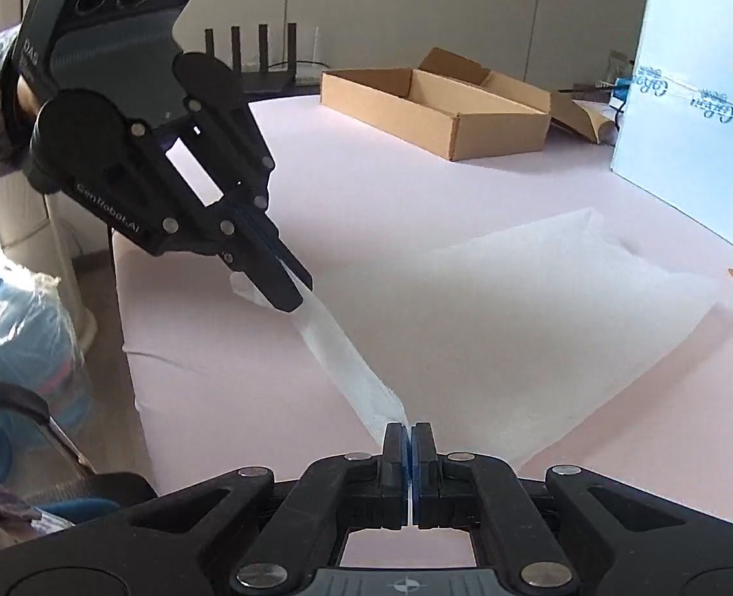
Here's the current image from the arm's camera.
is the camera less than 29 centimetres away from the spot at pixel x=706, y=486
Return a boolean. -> true
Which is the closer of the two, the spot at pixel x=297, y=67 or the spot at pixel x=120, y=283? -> the spot at pixel x=120, y=283
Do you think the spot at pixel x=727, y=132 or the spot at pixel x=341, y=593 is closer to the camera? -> the spot at pixel x=341, y=593
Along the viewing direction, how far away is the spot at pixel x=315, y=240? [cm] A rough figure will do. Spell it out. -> thirty-three centimetres
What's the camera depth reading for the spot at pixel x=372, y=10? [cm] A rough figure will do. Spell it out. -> one hundred sixty-one centimetres
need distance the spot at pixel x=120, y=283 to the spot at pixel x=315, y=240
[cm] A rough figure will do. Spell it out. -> thirteen centimetres
